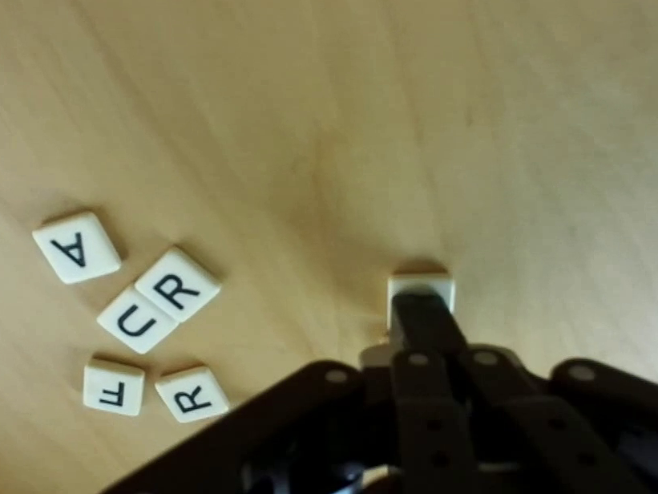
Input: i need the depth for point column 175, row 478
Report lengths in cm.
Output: Somewhere near 9 centimeters.
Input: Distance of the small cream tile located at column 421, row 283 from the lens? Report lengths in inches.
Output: 7 inches from the camera.
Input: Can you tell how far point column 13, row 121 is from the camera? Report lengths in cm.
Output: 15 centimeters or so.
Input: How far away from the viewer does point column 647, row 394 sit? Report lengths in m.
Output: Its depth is about 0.11 meters.
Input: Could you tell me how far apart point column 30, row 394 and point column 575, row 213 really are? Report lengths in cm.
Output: Best guess: 18 centimeters.
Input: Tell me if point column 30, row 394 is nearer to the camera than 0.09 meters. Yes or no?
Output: no
